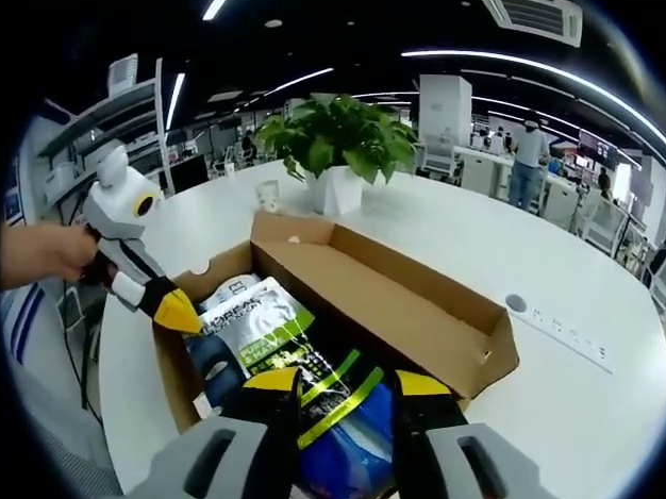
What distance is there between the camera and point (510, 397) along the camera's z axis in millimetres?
145

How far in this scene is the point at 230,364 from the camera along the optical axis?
149 mm

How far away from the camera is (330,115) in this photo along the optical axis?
416 mm

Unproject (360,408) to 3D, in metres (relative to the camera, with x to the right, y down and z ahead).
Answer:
(0.017, 0.105, 0.122)

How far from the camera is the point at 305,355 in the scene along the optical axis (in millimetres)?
156

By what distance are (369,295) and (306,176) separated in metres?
0.40

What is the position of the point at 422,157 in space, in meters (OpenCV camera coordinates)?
(1.269, -1.343, 2.874)

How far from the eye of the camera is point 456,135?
401.6 centimetres

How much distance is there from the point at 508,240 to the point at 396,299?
0.41m

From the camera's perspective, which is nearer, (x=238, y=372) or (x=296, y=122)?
(x=238, y=372)

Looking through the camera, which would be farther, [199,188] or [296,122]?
[199,188]

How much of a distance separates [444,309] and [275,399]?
0.24 metres

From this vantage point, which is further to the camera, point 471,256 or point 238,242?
point 238,242

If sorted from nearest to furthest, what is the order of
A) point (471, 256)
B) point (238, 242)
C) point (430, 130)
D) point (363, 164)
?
point (471, 256)
point (363, 164)
point (238, 242)
point (430, 130)

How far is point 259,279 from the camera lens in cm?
27.7

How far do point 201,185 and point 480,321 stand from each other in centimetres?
149.2

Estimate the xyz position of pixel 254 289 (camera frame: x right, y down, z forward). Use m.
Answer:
(-0.080, 0.040, 0.219)

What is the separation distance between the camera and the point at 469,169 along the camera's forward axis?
241.8 centimetres

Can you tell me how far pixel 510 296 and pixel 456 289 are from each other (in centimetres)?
14.0

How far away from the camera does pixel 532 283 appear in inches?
11.45

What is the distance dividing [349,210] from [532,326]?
0.48 meters

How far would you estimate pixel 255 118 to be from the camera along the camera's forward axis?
5.49m

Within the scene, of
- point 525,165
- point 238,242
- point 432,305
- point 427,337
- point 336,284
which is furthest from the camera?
point 525,165
